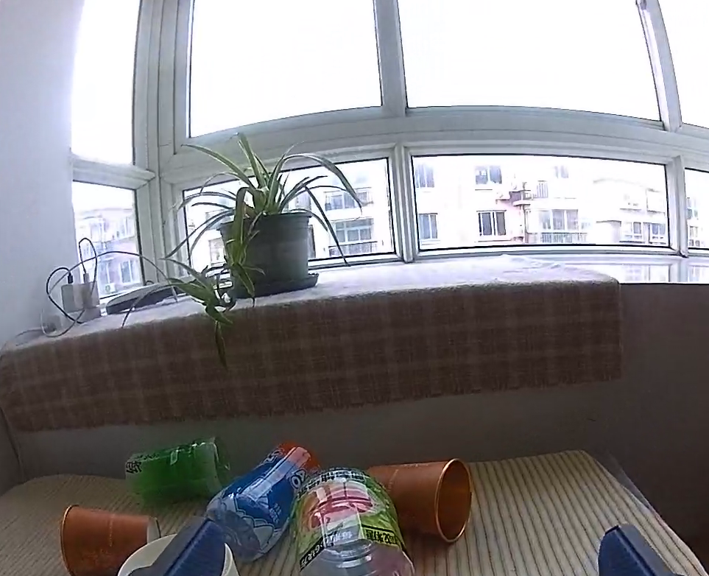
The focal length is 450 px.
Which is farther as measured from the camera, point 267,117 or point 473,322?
point 267,117

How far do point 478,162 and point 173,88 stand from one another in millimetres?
993

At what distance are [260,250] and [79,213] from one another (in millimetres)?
622

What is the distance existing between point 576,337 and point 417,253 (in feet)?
2.782

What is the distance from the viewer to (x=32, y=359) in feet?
1.836

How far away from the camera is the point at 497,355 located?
0.535 m

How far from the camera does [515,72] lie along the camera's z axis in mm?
1314

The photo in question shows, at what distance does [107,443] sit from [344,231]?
958mm

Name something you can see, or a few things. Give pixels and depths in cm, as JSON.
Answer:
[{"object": "green-pink label", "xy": [350, 543], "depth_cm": 25.2}]

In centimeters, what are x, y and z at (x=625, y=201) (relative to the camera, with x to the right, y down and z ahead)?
(91.7, -34.7, 136.3)

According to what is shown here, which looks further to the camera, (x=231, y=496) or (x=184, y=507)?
(x=184, y=507)

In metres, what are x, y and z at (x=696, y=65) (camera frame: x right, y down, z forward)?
(1.266, -0.988, 1.261)

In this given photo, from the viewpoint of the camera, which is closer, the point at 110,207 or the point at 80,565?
the point at 80,565

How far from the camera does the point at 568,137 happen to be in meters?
1.299

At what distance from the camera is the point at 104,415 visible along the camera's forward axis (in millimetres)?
561

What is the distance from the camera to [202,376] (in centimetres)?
55.0

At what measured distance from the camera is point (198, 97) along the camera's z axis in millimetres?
1317

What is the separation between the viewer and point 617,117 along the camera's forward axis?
4.264ft
